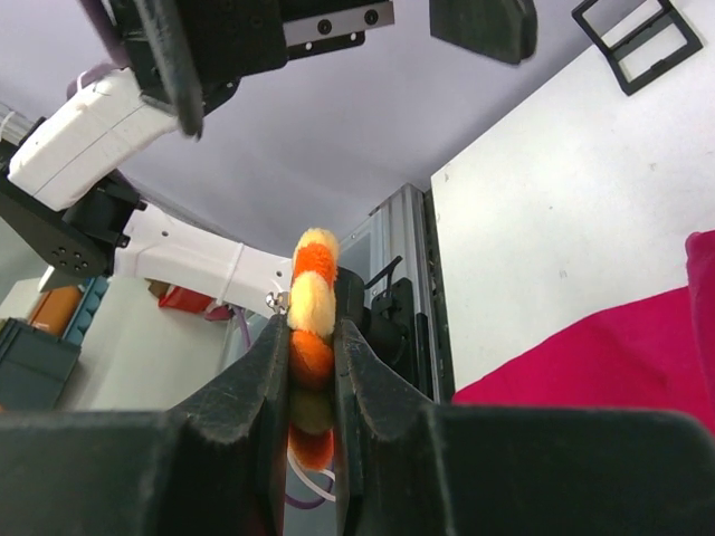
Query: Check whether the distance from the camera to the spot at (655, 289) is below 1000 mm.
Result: yep
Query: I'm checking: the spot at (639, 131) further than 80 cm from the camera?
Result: nope
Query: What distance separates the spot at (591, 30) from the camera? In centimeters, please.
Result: 53.1 cm
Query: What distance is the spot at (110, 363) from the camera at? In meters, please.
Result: 2.329 m
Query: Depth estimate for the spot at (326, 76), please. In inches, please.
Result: 25.3 in
